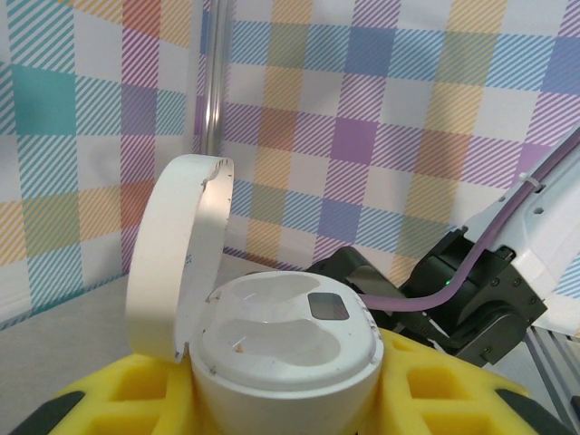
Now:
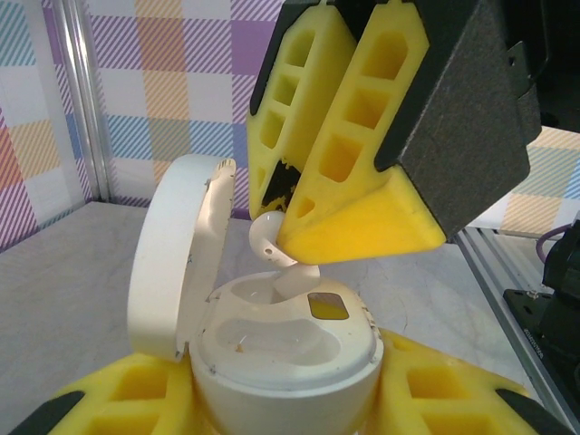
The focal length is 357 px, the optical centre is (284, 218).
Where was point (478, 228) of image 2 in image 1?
[549, 331]
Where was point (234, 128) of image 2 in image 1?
[323, 201]
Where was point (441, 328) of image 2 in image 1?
hidden
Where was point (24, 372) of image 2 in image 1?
hidden
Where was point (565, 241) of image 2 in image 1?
out of view
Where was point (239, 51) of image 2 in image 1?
[339, 141]
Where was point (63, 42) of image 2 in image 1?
[203, 119]
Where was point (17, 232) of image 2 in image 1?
hidden
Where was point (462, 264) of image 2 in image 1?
[528, 362]
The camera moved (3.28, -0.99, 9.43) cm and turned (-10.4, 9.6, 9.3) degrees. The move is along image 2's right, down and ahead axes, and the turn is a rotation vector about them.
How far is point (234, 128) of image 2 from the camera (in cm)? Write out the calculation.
Match in image 1: (323, 201)
Lens distortion: small
Corrected for the turn = (323, 201) rotated by (10.4, -9.6, -9.3) degrees = (255, 134)
Shift in x = 255 - 234 = 21 px
Pixels from centre = 255 - 284 = -29 px
Depth = (focal length · move right - pixels from centre · move ahead) / shift = (357 · 3.28 - (-29) · 9.43) / 21 = (1170.96 - (-273.47)) / 21 = 1444.43 / 21 = 68.8 cm
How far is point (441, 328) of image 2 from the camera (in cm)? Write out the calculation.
Match in image 1: hidden, so can't triangulate
Depth by eye ≈ 42.4 cm
